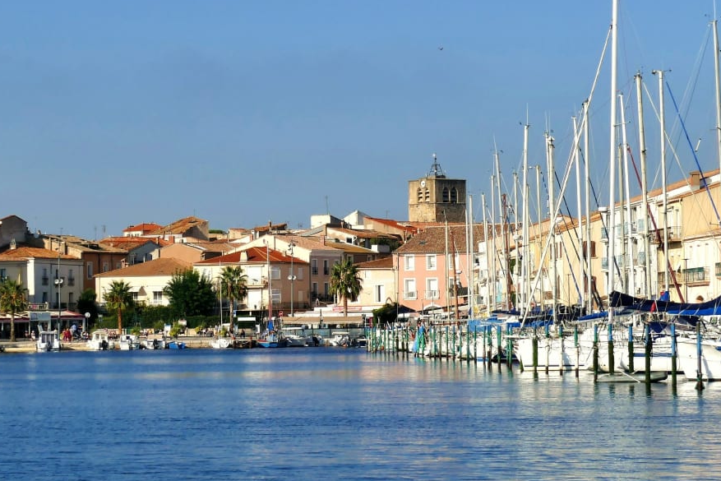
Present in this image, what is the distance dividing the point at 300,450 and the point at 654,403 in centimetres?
1900

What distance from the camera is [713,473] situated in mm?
33571

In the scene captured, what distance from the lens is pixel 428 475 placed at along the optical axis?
34.7 metres

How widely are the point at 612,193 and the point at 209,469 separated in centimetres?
3824

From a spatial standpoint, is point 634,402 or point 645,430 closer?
point 645,430

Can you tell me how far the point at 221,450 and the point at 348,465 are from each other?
21.0 ft

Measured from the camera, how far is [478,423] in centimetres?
5165

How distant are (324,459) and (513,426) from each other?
11.4 m

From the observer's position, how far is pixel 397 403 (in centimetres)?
6650

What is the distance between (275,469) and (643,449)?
8869 mm

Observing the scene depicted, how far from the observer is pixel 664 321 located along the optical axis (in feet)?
237

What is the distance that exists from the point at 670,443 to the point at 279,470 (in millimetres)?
10280

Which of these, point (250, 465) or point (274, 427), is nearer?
point (250, 465)

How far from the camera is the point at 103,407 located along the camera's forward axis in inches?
2735

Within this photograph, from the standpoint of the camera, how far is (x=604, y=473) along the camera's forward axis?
34.1 meters

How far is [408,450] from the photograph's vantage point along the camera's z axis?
41.5 m

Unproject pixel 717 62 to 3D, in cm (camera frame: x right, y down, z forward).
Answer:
(1425, -709, 6822)

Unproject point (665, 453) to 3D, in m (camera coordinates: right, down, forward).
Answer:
(6.86, 4.80, 38.35)

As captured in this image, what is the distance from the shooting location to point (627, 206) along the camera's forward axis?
74.9 metres

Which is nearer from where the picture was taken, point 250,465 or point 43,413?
point 250,465

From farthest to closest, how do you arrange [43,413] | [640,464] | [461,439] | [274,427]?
[43,413] > [274,427] > [461,439] > [640,464]

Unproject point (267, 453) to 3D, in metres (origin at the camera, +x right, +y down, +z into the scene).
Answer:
(-2.30, 5.27, 41.95)

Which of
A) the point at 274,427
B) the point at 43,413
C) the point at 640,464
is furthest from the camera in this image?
the point at 43,413
